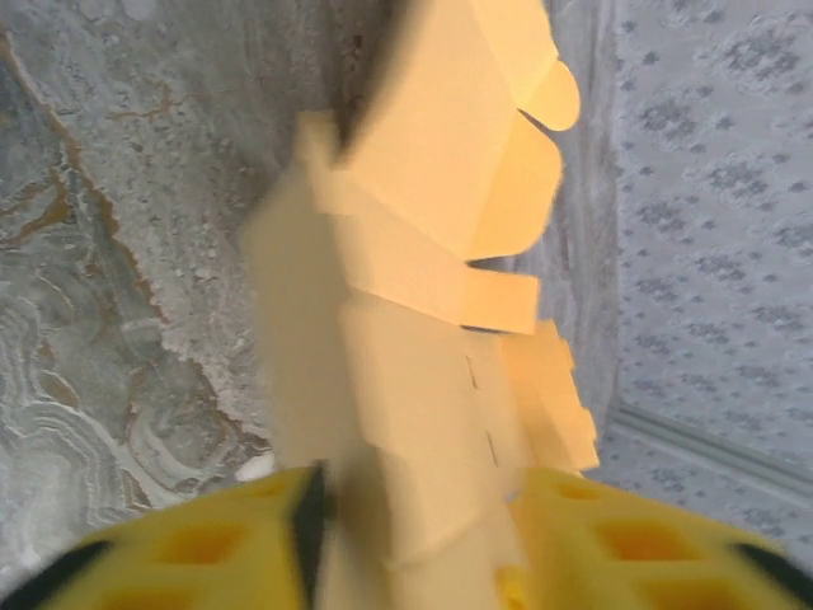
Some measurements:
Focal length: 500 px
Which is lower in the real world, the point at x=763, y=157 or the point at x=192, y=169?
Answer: The point at x=192, y=169.
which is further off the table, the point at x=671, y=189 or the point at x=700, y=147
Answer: The point at x=700, y=147.
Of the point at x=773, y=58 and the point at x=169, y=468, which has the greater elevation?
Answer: The point at x=773, y=58.
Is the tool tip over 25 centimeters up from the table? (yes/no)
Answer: No.
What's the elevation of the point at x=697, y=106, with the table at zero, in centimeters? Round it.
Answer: ~6 centimeters.
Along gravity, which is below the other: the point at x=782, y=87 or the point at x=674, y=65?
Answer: The point at x=674, y=65.
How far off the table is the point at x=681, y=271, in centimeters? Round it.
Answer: ~6 centimeters.
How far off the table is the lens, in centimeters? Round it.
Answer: ~16 centimeters.
